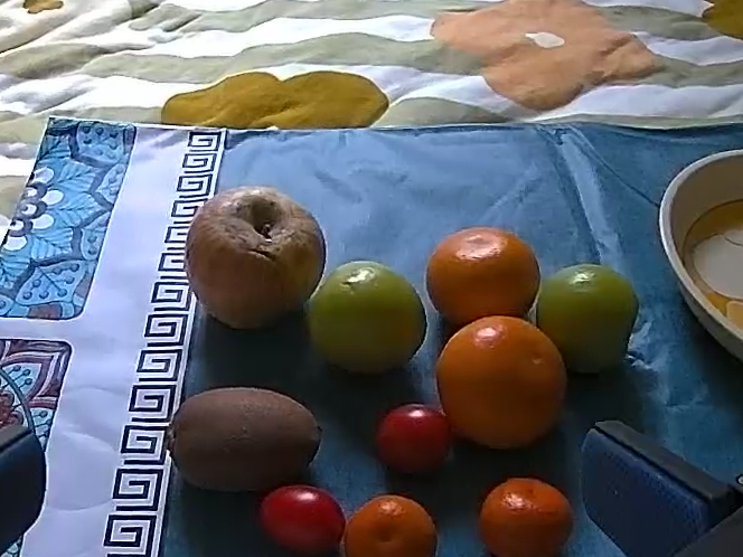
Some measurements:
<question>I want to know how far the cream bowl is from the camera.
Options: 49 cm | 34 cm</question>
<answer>49 cm</answer>
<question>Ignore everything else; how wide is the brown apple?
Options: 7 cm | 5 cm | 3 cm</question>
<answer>7 cm</answer>
